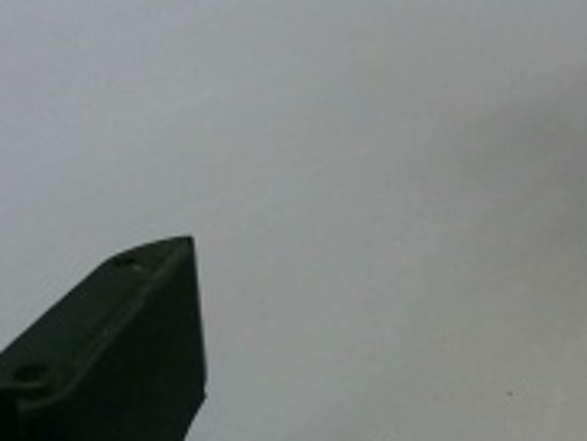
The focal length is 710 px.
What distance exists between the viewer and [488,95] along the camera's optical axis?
0.40 metres

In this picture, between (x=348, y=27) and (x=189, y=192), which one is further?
(x=348, y=27)

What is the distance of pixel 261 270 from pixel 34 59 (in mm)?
184

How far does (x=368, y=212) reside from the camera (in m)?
0.32

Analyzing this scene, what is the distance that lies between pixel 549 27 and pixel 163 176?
0.30 metres

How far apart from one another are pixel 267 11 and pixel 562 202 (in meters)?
0.22

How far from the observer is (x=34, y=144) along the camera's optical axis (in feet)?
1.11

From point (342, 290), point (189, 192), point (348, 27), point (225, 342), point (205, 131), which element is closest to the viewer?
point (225, 342)

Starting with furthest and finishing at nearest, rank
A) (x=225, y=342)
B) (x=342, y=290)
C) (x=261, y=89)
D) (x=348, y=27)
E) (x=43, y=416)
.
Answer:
1. (x=348, y=27)
2. (x=261, y=89)
3. (x=342, y=290)
4. (x=225, y=342)
5. (x=43, y=416)

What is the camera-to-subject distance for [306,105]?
1.247ft

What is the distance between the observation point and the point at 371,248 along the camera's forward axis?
30.6cm

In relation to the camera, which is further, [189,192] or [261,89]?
[261,89]

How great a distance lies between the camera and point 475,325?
0.28m

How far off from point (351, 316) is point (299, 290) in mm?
24

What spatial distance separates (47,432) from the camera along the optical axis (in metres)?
0.07

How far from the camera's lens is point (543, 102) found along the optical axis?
0.40m

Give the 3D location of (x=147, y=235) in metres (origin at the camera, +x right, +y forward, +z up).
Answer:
(-0.058, 0.303, -0.006)

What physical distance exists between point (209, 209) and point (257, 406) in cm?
10.1

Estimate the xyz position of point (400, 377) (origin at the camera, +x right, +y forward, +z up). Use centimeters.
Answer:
(4.0, 25.7, -5.8)

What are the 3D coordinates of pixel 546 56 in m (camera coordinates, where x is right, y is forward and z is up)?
(0.166, 0.442, 0.108)

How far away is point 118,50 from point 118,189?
11.3 cm

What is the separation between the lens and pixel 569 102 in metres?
0.41

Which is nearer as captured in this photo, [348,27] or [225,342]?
[225,342]
